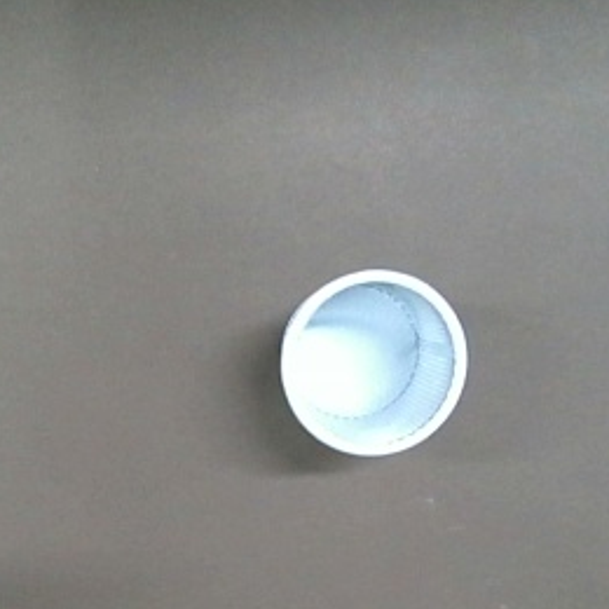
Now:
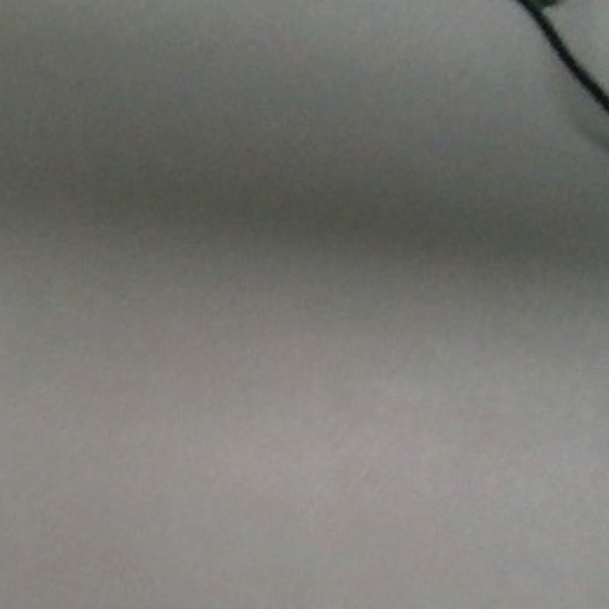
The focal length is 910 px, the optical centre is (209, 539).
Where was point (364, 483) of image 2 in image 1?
[420, 138]
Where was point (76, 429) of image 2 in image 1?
[186, 128]
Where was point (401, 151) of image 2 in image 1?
out of view
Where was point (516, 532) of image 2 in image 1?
[546, 161]
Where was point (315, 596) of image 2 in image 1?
[389, 237]
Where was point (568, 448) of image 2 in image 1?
[585, 82]
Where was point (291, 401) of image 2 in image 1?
[354, 77]
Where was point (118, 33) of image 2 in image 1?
out of view
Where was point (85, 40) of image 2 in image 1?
out of view
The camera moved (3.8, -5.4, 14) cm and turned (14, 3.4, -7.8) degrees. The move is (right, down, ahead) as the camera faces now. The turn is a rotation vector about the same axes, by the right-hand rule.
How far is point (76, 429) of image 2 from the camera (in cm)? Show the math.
Same point in image 1: (186, 128)
Lens distortion: small
Without the rotation = (186, 128) rotated by (-14, -3.4, 7.8) degrees = (173, 370)
Parallax in x = 173 − 76 = 97 px
Pixels from centre = 173 − 209 = -36 px
Depth = (focal length × move right − pixels from centre × move ahead) / parallax = (910 × 3.8 − (-36) × 14) / 97 = (3458 − (-504)) / 97 = 3962 / 97 = 40.8 cm
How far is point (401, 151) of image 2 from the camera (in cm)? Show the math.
Same point in image 1: out of view, so can't triangulate
Estimated depth ≈ 40.3 cm
